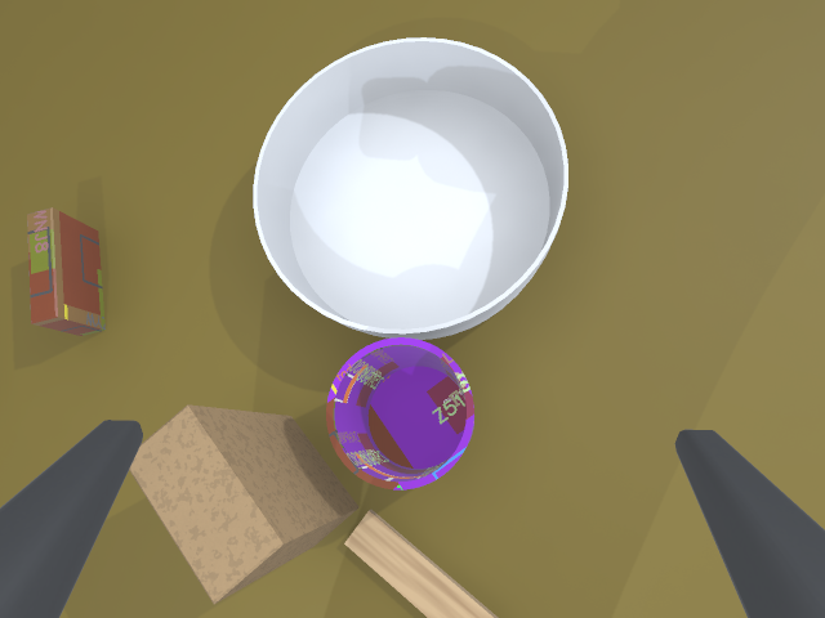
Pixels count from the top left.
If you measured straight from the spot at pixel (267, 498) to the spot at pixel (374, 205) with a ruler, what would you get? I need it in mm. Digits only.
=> 161
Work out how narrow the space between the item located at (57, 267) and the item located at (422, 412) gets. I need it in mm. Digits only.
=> 150
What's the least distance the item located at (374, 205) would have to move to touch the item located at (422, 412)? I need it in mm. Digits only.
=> 5
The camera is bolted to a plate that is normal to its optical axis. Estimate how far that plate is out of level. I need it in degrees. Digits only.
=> 15
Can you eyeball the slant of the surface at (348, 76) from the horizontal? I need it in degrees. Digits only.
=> 86
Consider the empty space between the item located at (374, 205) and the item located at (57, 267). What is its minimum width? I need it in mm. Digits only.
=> 107
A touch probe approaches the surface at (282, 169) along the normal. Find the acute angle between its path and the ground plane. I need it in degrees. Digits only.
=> 6
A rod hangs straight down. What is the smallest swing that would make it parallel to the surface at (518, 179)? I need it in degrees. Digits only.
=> 90
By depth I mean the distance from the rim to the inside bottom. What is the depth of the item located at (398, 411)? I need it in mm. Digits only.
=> 52
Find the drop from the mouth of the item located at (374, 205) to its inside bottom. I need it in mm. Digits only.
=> 35
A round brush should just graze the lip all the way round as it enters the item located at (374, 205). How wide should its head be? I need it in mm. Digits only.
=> 141
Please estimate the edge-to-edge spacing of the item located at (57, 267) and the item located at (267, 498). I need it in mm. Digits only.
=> 107
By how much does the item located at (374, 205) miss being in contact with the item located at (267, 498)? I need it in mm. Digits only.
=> 50
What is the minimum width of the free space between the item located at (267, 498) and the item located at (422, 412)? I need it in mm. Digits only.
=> 20
